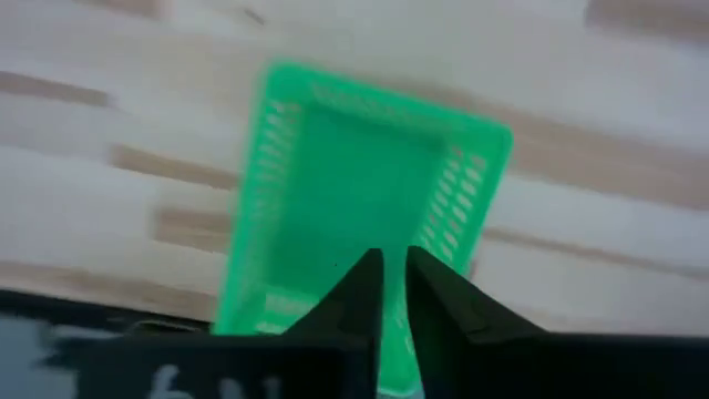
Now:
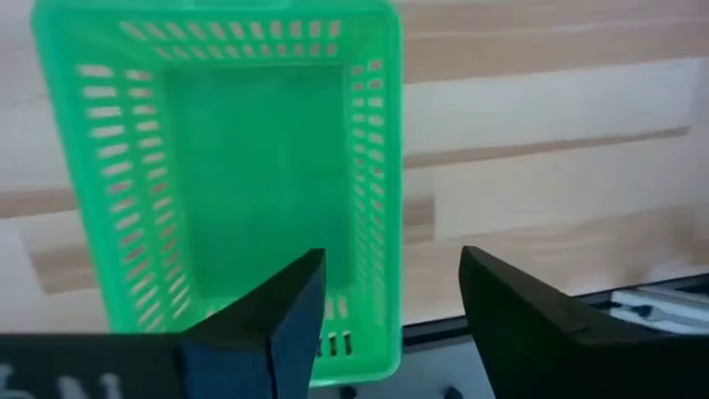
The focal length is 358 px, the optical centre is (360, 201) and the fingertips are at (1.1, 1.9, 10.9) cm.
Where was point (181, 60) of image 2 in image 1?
[327, 102]
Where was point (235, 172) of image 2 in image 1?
[332, 193]
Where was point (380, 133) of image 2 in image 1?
[469, 200]
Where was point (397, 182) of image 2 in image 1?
[472, 242]
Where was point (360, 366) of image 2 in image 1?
[387, 380]
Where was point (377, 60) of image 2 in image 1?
[481, 158]
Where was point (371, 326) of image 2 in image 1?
[400, 348]
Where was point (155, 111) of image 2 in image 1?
[294, 133]
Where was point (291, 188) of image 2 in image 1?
[372, 218]
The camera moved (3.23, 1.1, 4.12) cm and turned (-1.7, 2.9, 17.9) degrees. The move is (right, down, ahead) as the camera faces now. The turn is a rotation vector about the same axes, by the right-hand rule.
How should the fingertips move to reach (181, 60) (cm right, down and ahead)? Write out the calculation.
In image 1: (327, 102)
Lens distortion: small
Without the rotation = (327, 102) rotated by (1.7, -2.9, -17.9) degrees = (278, 108)
Parallax in x = 278 - 181 = 97 px
Pixels from centre = 278 - 360 = -82 px
Depth = (focal length * move right - pixels from centre * move ahead) / parallax = (358 * 3.23 - (-82) * 4.12) / 97 = (1156.34 - (-337.84)) / 97 = 1494.18 / 97 = 15.4 cm
Right of the camera ≈ -7.8 cm
Down from the camera ≈ -6.2 cm
Offset = (right, down, depth) - fingertips = (-7.8, -6.2, 15.4) - (1.1, 1.9, 10.9) = (-8.9, -8.1, 4.5) cm
Between the fingers? no
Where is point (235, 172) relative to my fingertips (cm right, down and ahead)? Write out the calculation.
In image 1: (332, 193)
Lens distortion: small
Without the rotation = (332, 193) rotated by (1.7, -2.9, -17.9) degrees = (311, 194)
Parallax in x = 311 - 235 = 76 px
Pixels from centre = 311 - 360 = -49 px
Depth = (focal length * move right - pixels from centre * move ahead) / parallax = (358 * 3.23 - (-49) * 4.12) / 76 = (1156.34 - (-201.88)) / 76 = 1358.22 / 76 = 17.9 cm
Right of the camera = (x - centre x) * depth / focal length = (235 - 360) * 17.9 / 358 = -6.2 cm
Down from the camera = (y - centre y) * depth / focal length = (172 - 201) * 17.9 / 358 = -1.4 cm
Offset = (right, down, depth) - fingertips = (-6.2, -1.4, 17.9) - (1.1, 1.9, 10.9) = (-7.3, -3.3, 7.0) cm
Between the fingers? no
